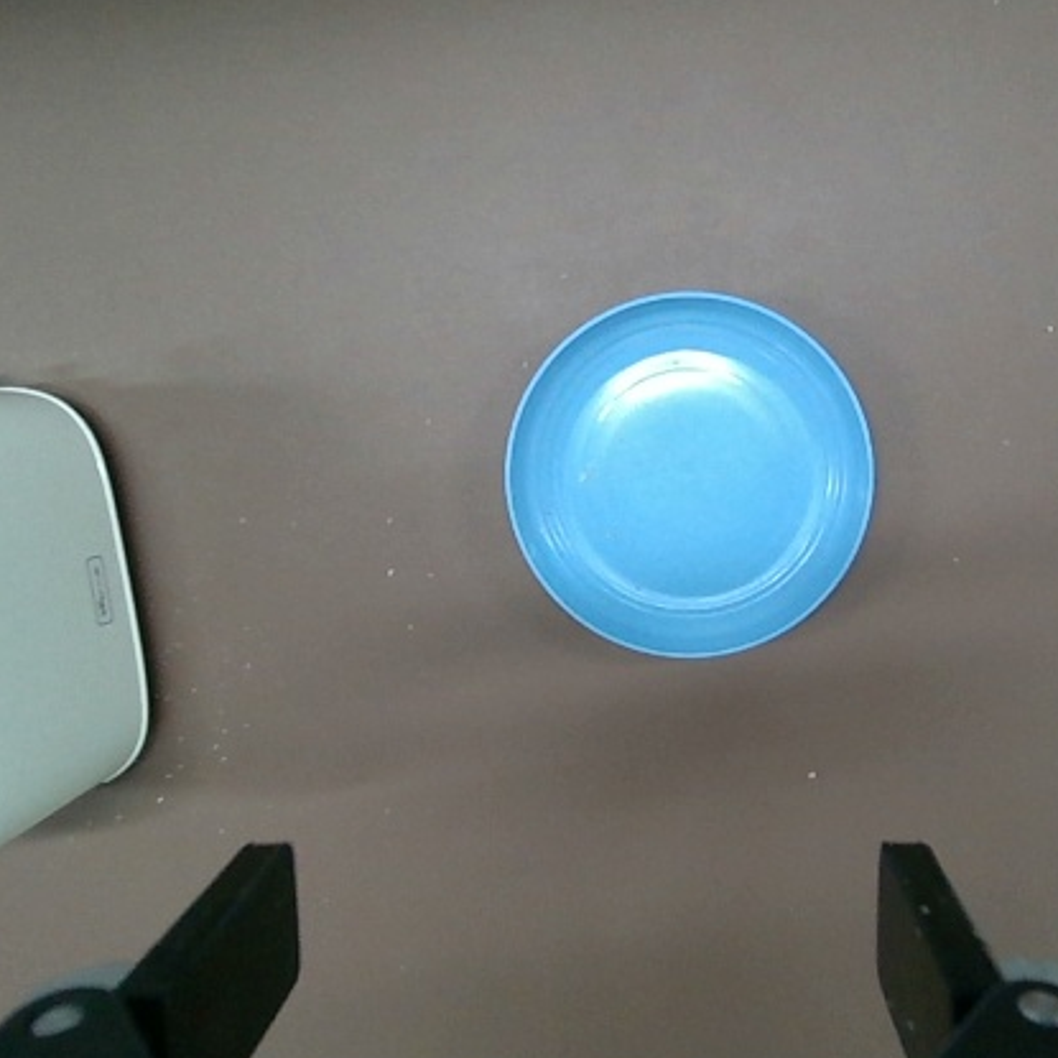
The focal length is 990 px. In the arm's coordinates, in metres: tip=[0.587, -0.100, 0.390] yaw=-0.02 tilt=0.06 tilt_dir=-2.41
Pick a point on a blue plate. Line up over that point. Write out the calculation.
Blue plate: at (687, 467)
Spot straight below the gripper: (665, 511)
Offset right in the picture ≈ 0.013 m
Offset up in the picture ≈ 0.024 m
Picture right, in the arm's axes = (cos(yaw), sin(yaw)) = (cos(-0.02), sin(-0.02)) = (1.000, -0.020)
Picture up, in the arm's axes = (-sin(yaw), cos(yaw)) = (0.020, 1.000)
Move = offset right × picture right + offset up × picture up = 0.013 × (1.000, -0.020) + 0.024 × (0.020, 1.000) = (0.013, 0.024) m
Goal = tip + move = (0.587, -0.100) + (0.013, 0.024) = (0.600, -0.076) m
Length of the move = √(0.013² + 0.024²) = 0.027 m
Lined up already (within 0.02 m)? 0.027 ≥ 0.02, so no
